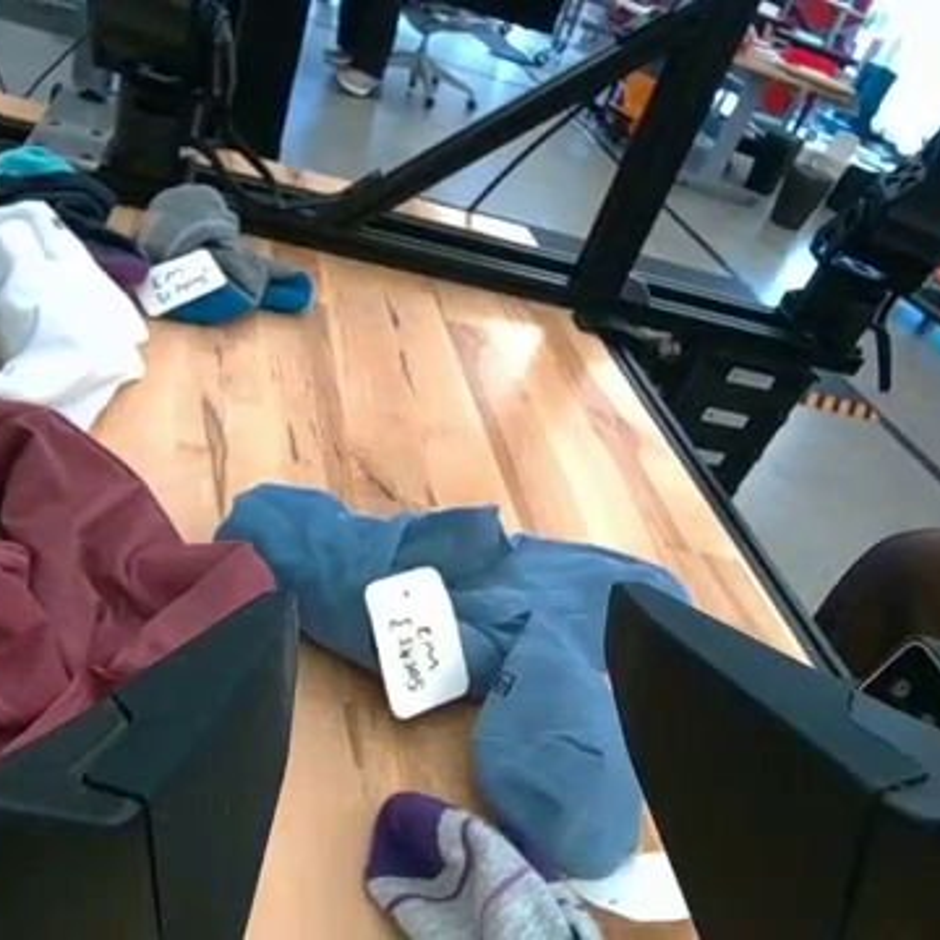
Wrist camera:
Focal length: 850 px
1. In the eye-in-hand camera, how far vertically is the grey purple-striped sock at pixel (458, 886) from the gripper's approach line? In cm, please. Format: JSON Positive means down.
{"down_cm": 13.7}
2. How much farther forward along the gripper's axis is the grey purple-striped sock at pixel (458, 886) than the fingertips? In cm, please. Format: JSON
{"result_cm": 9.1}
3. Should the end effector go left or right so it's aligned with the white garment at pixel (40, 314)? Format: JSON
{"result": "left"}
4. Robot, how far are your fingertips from the white tag at pixel (411, 609)? In cm, please. Format: JSON
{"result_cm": 21.3}
